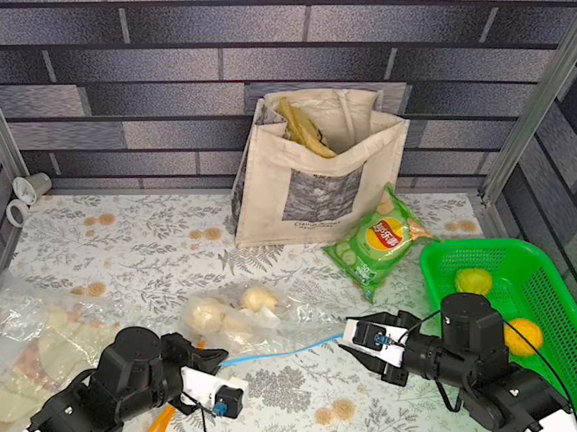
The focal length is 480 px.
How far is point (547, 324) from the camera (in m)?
0.959
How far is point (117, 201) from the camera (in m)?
1.217
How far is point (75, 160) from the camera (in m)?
1.199
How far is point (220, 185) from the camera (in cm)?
126.8
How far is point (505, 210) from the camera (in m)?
1.224
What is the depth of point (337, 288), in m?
1.052
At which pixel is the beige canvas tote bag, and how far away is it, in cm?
(309, 166), 91.1 cm
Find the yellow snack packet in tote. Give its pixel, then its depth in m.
(301, 127), 0.969 m
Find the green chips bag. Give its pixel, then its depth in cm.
(366, 255), 101.4 cm
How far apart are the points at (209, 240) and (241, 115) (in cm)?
29.8
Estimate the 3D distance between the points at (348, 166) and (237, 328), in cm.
36.8
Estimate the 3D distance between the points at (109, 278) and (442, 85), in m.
0.843
